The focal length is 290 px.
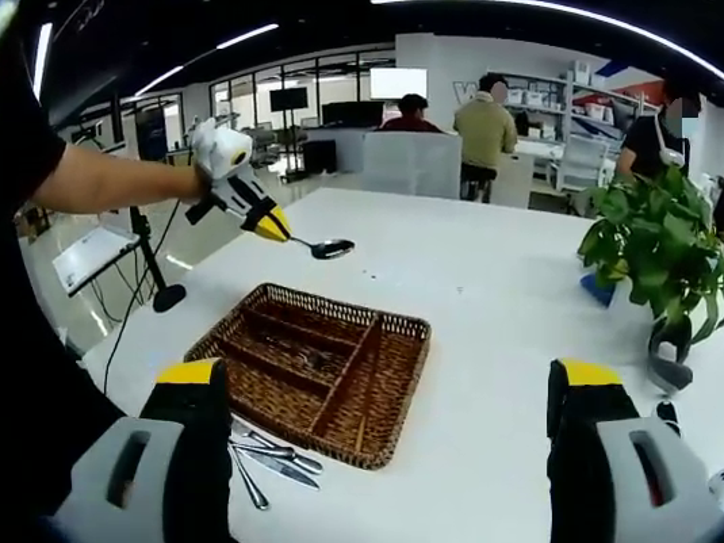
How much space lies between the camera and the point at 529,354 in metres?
0.455

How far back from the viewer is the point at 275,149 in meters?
5.215

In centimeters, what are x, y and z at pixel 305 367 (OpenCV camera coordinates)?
(-9.5, 16.0, 45.1)

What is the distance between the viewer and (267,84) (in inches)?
193.51

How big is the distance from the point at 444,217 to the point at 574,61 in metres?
5.114

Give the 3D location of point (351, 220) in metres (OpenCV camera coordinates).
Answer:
(-0.037, -0.175, 0.964)

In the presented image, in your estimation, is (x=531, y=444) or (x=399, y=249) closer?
(x=531, y=444)

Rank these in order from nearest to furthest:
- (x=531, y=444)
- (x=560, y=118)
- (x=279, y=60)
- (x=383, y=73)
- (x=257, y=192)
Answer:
(x=531, y=444) < (x=257, y=192) < (x=383, y=73) < (x=560, y=118) < (x=279, y=60)

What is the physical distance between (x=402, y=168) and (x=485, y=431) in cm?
110.7

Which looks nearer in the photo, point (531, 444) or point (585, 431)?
point (585, 431)

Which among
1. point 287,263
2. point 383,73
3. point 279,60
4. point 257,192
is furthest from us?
point 279,60

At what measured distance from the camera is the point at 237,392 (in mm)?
404

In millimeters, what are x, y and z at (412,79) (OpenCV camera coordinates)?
(501, -2010, 2481)

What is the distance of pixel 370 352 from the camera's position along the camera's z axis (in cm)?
46.9

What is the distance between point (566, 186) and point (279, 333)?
2.678 meters

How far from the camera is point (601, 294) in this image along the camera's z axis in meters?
0.509

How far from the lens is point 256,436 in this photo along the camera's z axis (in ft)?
1.119

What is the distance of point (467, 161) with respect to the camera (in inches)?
85.84

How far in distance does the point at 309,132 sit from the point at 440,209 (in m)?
4.162

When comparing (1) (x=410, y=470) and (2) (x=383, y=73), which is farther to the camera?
(2) (x=383, y=73)

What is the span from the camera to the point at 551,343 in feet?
1.530

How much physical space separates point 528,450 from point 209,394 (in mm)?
402

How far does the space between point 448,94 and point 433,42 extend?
1069 mm
